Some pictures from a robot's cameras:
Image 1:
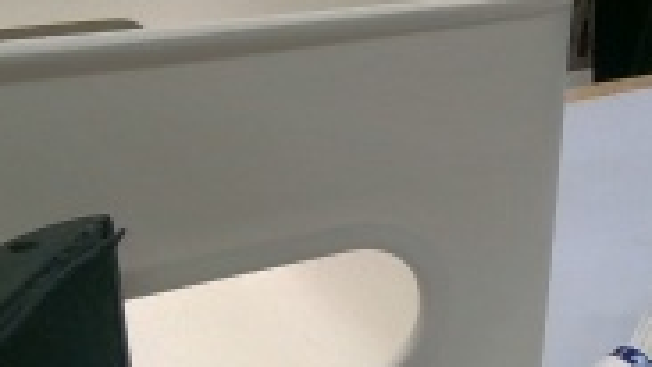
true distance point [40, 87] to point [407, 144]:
0.05 m
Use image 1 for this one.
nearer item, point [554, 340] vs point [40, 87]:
Point [40, 87]
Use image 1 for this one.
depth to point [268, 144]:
0.11 m
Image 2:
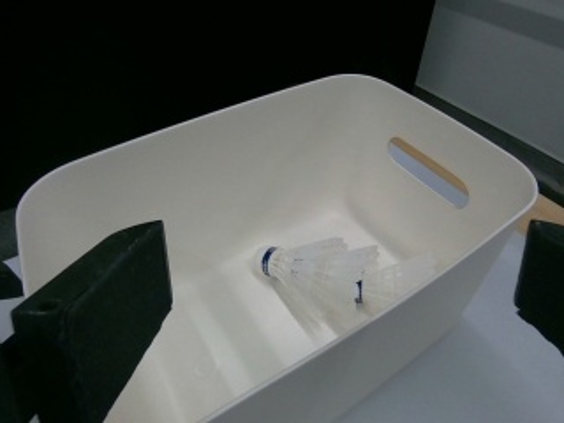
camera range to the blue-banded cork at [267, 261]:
0.33 m
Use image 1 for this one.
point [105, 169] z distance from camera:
0.10 m
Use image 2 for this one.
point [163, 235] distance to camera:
0.09 m
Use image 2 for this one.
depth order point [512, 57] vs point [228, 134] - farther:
Point [512, 57]
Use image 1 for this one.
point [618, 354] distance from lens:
0.24 m
